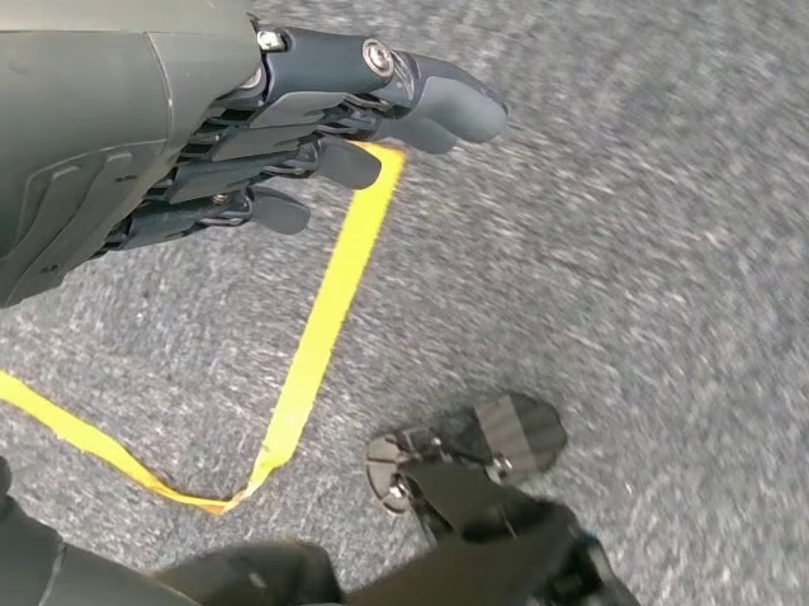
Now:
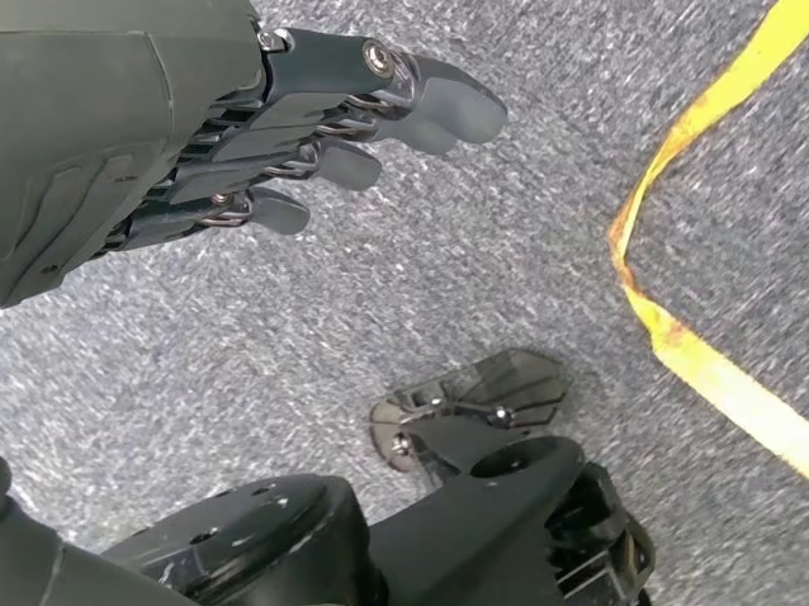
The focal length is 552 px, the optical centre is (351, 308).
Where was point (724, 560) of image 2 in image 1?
out of view
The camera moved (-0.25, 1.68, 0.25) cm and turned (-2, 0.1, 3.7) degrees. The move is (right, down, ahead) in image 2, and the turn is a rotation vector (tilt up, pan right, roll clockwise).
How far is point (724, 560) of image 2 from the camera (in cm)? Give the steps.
In image 1: out of view, so can't triangulate
Depth ≈ 49.2 cm
